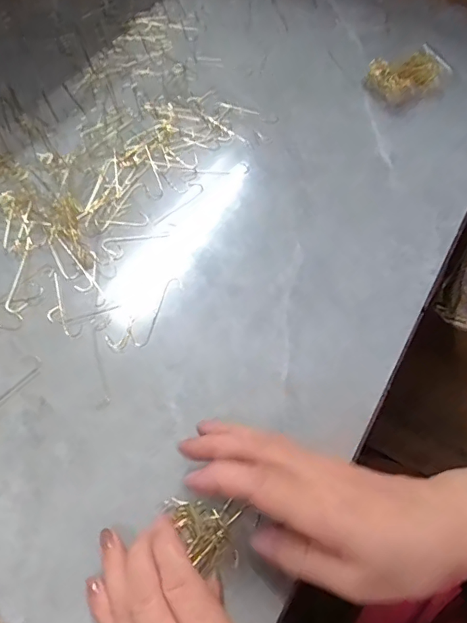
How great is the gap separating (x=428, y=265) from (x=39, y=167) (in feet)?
1.14

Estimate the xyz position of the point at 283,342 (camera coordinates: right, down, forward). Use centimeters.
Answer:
(3.7, 2.3, 36.0)

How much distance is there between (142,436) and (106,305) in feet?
0.34

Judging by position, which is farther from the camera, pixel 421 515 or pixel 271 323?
pixel 271 323

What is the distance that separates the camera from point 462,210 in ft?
1.42

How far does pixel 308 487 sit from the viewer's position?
25.0cm

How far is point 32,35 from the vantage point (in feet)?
1.71

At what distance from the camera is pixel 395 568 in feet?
0.77

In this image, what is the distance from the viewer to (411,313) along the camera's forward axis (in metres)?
0.38

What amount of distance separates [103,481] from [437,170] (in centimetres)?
40.0

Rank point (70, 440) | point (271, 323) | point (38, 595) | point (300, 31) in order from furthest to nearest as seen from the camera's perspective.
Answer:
point (300, 31) → point (271, 323) → point (70, 440) → point (38, 595)

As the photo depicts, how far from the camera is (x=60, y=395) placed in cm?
33.1

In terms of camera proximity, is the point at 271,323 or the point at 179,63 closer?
the point at 271,323

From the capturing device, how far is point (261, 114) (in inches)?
18.79

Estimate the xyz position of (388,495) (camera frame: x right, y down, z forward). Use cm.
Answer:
(8.3, 9.8, 25.7)

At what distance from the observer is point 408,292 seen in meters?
0.38

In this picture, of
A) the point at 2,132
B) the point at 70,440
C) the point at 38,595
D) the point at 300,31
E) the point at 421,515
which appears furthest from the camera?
the point at 300,31

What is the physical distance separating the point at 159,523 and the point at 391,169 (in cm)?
36.4

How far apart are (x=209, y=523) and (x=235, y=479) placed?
59mm

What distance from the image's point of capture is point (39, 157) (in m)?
0.43

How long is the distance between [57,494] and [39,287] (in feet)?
0.51

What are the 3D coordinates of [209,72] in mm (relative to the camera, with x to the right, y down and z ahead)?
(-25, -251, 504)

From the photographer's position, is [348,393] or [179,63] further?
[179,63]
